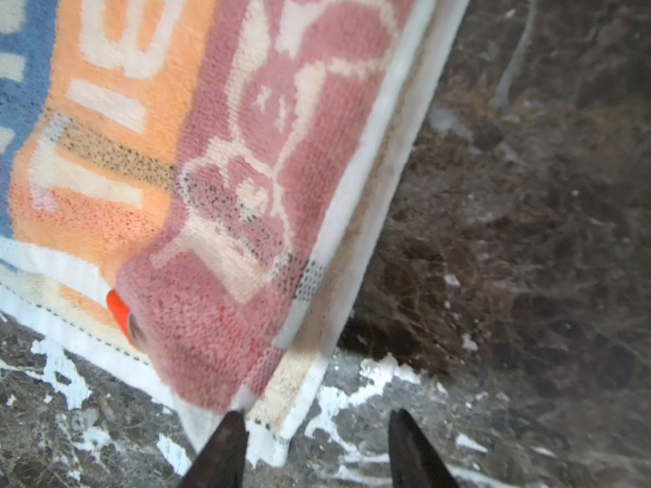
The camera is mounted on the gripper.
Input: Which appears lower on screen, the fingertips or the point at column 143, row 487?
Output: the point at column 143, row 487
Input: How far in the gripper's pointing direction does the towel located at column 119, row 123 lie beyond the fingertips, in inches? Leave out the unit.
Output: 2.3
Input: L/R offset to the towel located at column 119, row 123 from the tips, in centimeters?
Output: left 6.5
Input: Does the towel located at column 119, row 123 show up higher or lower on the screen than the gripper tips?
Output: higher
